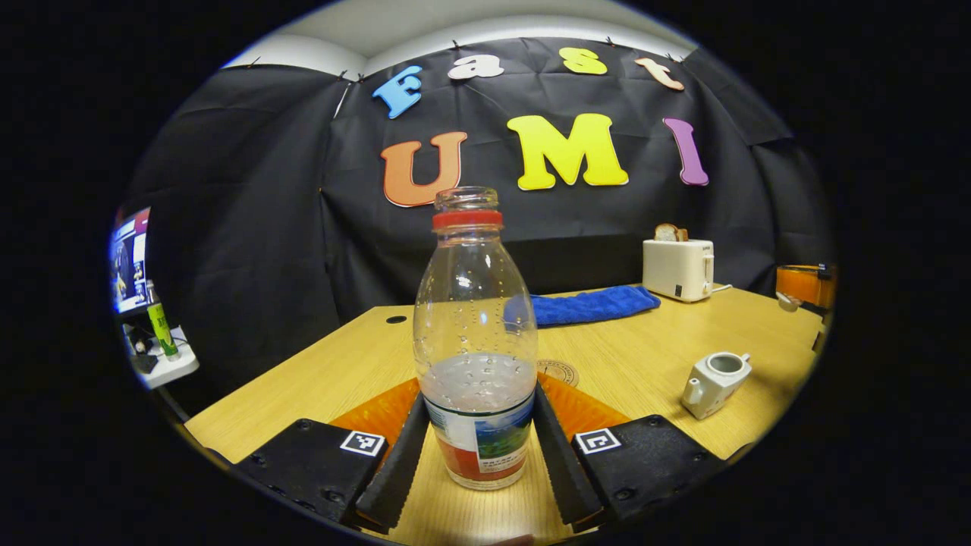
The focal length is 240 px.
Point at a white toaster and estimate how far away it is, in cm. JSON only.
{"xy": [679, 262], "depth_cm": 40.1}
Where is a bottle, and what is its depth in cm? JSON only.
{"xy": [473, 304], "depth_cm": 8.9}
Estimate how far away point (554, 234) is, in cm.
58.6
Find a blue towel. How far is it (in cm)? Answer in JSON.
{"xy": [615, 302], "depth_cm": 42.7}
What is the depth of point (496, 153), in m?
0.585
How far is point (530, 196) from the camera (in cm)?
58.5
